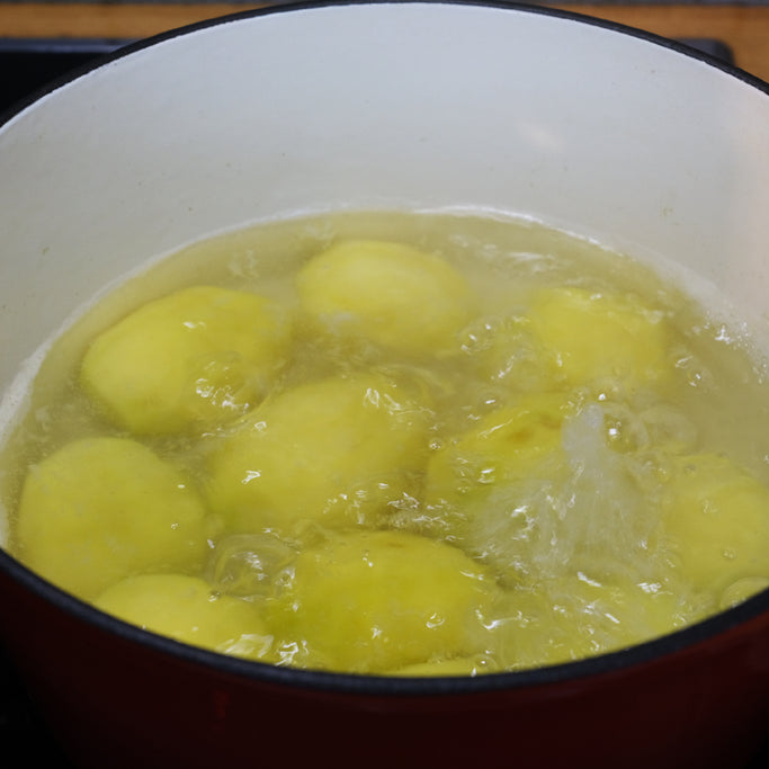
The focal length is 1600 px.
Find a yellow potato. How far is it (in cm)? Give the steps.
Location: (320, 457)
Edges: (209, 495), (428, 418)
Apparent size = sqrt((428 - 209)^2 + (495 - 418)^2) = 232 px
Actual size: about 6.5 cm
Depth = focal length * actual size / apparent size = 1600 * 6.5 / 232 = 44.8 cm
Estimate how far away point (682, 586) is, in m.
0.416
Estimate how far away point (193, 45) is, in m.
0.494
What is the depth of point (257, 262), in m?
0.541
